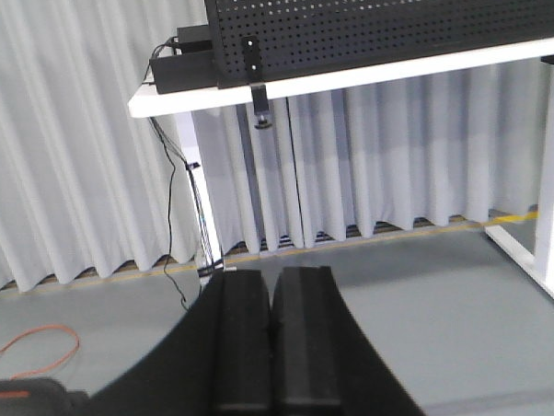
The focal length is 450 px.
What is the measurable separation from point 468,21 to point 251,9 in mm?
429

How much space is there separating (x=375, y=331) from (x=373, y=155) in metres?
0.68

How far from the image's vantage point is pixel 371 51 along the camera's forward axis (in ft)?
2.94

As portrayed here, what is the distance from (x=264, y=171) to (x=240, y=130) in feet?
0.59

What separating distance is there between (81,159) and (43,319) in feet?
1.97

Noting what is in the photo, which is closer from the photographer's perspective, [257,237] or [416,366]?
[416,366]

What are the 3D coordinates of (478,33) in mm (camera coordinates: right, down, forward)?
(404, -349, 902)

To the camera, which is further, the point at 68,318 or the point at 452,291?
the point at 68,318

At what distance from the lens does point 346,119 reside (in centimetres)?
167.7

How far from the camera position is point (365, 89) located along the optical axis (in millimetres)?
1615

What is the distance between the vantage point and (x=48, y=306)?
1.75 meters

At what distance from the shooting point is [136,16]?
1.50 m

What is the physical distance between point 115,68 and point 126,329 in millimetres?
898

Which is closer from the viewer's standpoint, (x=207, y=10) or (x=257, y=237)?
(x=207, y=10)

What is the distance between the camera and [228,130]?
162.8cm

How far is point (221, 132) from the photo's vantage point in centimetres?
167.3

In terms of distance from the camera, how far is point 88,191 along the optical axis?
67.57 inches

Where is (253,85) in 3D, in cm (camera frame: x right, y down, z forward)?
(-4.6, -24.1, 87.8)

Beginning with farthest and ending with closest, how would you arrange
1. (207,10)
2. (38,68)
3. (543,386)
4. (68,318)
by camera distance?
1. (68,318)
2. (38,68)
3. (543,386)
4. (207,10)

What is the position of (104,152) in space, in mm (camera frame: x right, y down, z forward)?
(-622, -201, 1628)

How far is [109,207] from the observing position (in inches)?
70.32

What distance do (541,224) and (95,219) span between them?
1566mm

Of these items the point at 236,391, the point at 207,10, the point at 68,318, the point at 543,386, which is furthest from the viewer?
the point at 68,318
